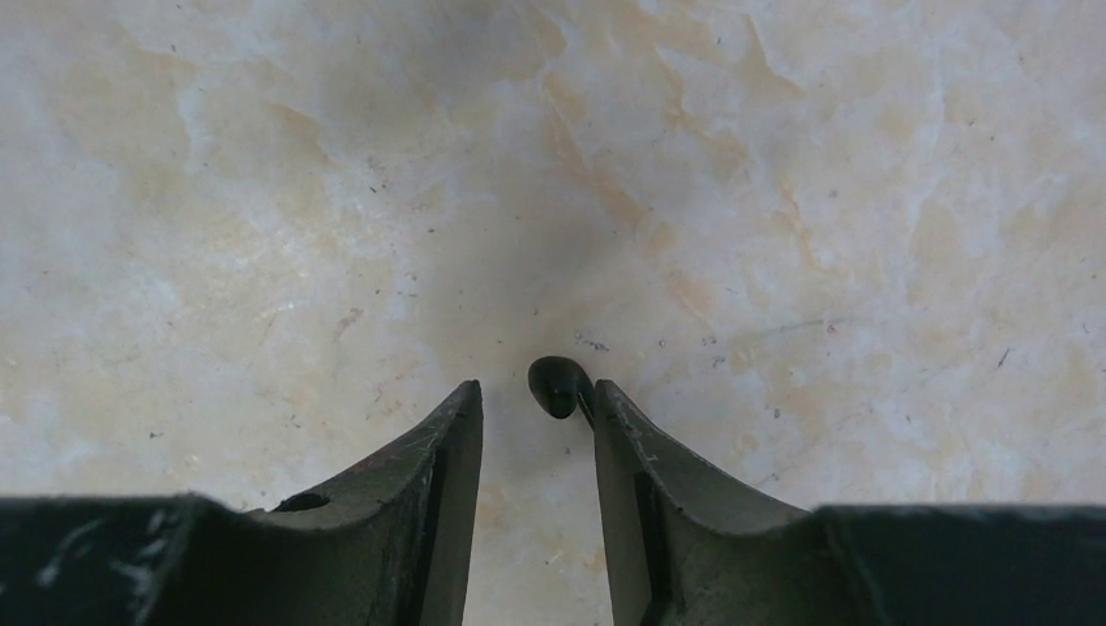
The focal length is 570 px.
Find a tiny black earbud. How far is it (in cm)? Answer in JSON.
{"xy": [556, 384], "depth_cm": 16.3}
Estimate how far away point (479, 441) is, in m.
0.127
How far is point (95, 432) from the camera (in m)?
0.151
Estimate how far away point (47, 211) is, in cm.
13.9
